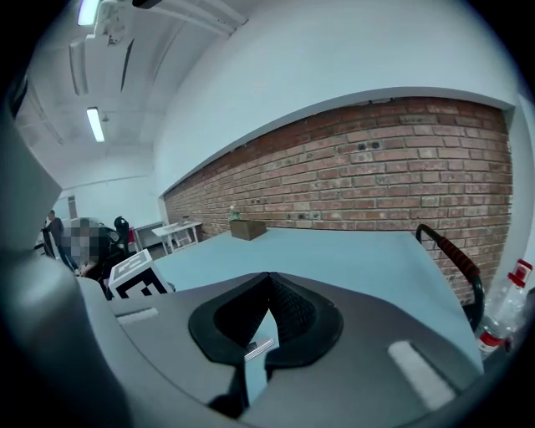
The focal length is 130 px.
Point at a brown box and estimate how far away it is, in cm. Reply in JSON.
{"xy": [244, 229], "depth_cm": 73.0}
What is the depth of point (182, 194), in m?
1.914
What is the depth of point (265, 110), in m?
0.615
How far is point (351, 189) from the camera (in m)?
0.580
